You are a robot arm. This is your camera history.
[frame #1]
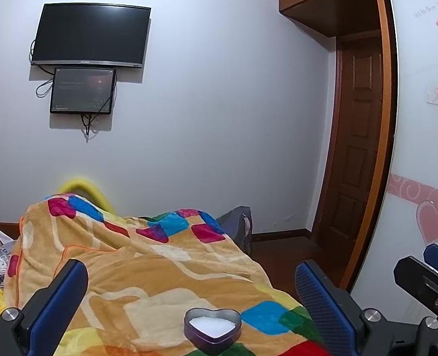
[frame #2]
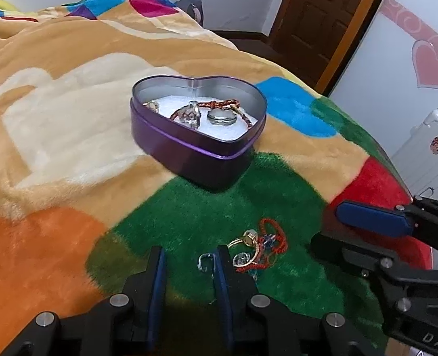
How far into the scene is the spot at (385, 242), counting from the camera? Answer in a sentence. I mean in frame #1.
The spot at (385, 242) has a depth from the camera of 3.5 feet.
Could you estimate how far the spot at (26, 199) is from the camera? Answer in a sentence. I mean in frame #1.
The spot at (26, 199) has a depth from the camera of 4.2 feet.
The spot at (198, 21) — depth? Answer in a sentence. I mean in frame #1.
From where the picture was taken, the spot at (198, 21) is about 5.0 feet away.
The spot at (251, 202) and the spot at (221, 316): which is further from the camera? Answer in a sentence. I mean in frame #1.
Of the two, the spot at (251, 202) and the spot at (221, 316), the farther is the spot at (251, 202).
